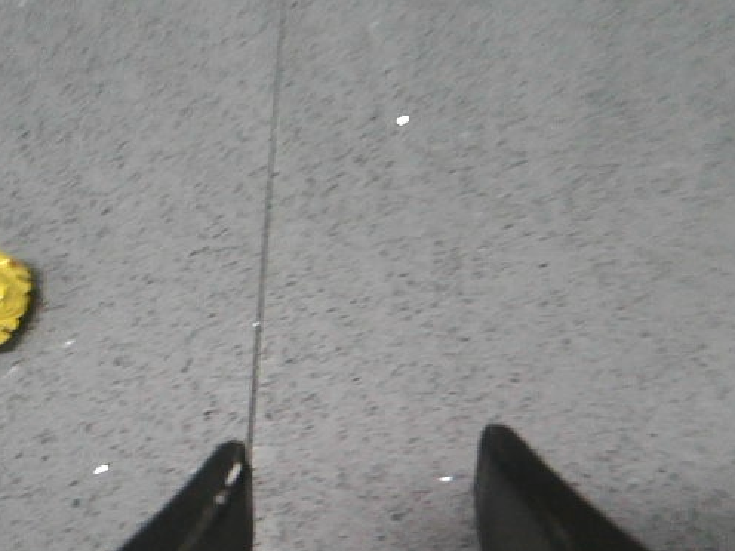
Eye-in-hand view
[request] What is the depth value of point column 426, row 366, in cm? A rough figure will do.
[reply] 29 centimeters
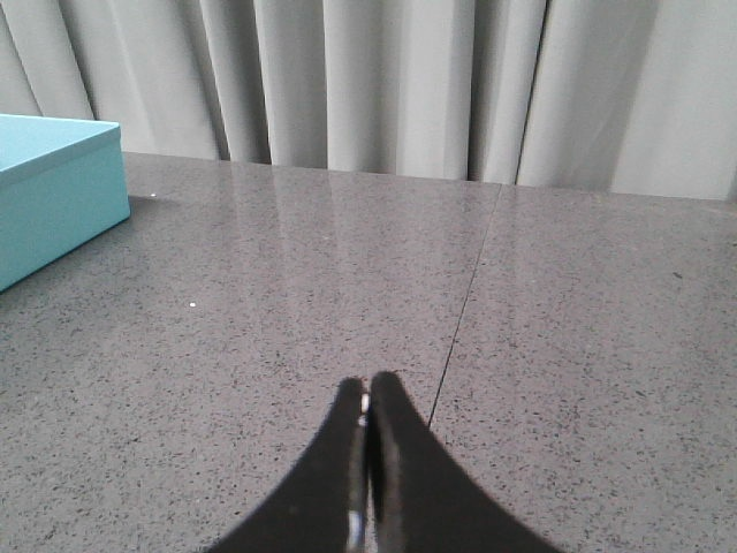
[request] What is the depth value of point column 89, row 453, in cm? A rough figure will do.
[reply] 33 centimeters
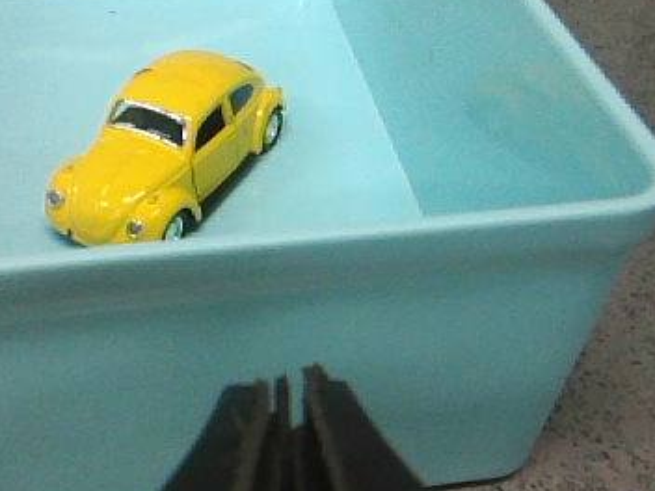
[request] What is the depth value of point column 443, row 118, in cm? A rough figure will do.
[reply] 30 centimeters
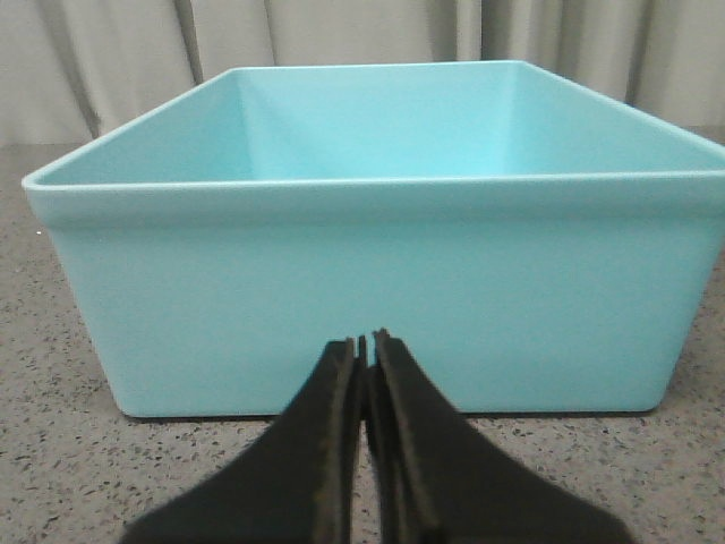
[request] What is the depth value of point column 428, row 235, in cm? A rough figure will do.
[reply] 18 centimeters
